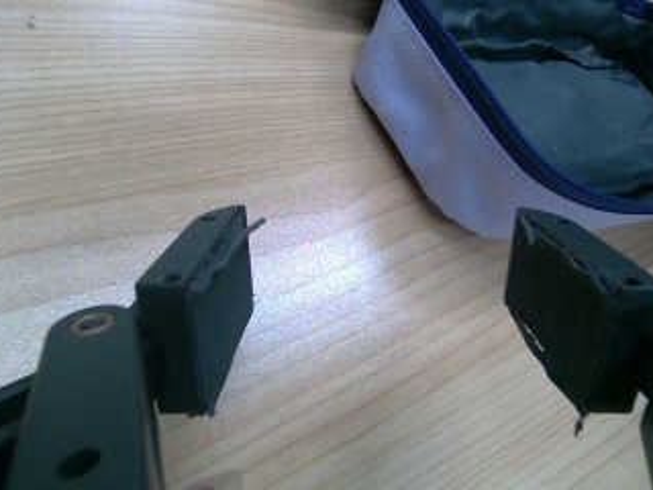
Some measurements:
i need the depth for the spot at x=217, y=139
(in centimetres) Return JSON.
Answer: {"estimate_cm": 14.8}
the spot at x=260, y=111 vs the spot at x=260, y=382, which is further away
Return JSON.
Answer: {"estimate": "spot at x=260, y=111"}
whats closer to the camera the spot at x=78, y=105 or the spot at x=535, y=86
Return JSON.
Answer: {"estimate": "spot at x=78, y=105"}
Which of the spot at x=113, y=19 and the spot at x=362, y=448 is at the front, depth-wise? Return JSON.
Answer: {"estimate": "spot at x=362, y=448"}
Checking: how far is the spot at x=260, y=111 from the spot at x=113, y=19 in centimetres? Return JSON.
Answer: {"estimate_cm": 5.8}
